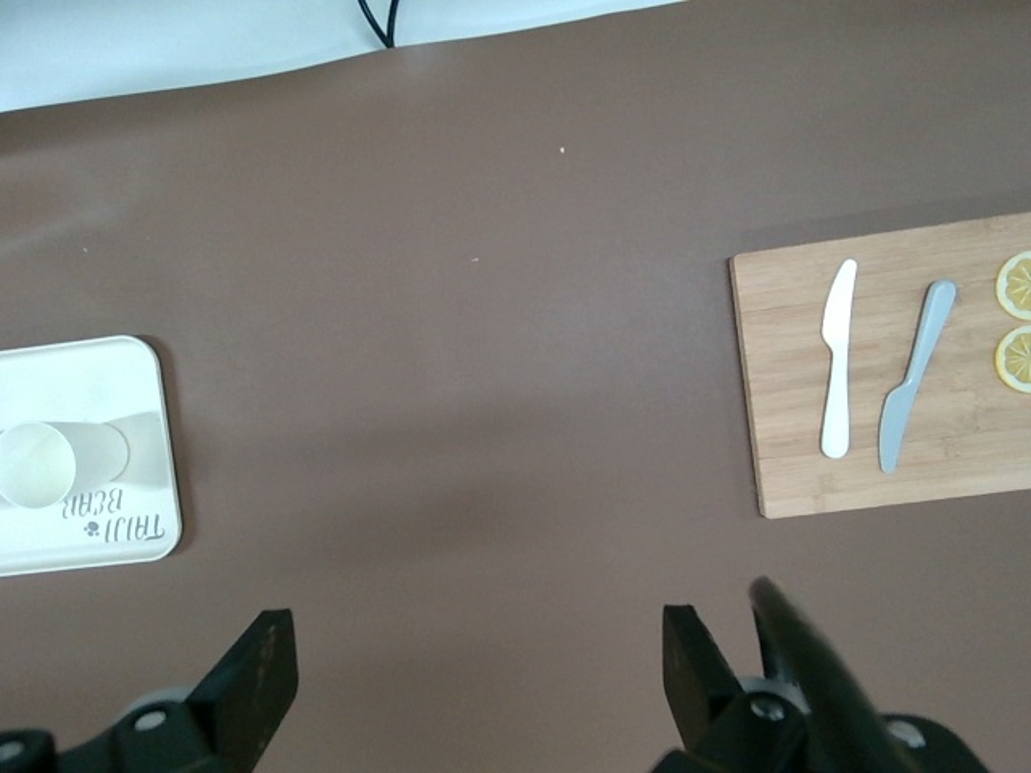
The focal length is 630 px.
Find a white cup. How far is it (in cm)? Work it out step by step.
Location: (55, 459)
Opposite edges: (64, 422), (64, 496)
Span in the image = 496 - 422 = 74 px
True span ~ 6.4 cm
Distance = focal length * true span / span in the image = 630 * 6.4 / 74 = 54.5 cm
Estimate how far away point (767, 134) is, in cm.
54.9
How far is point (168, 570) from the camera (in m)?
0.61
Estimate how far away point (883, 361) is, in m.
0.54
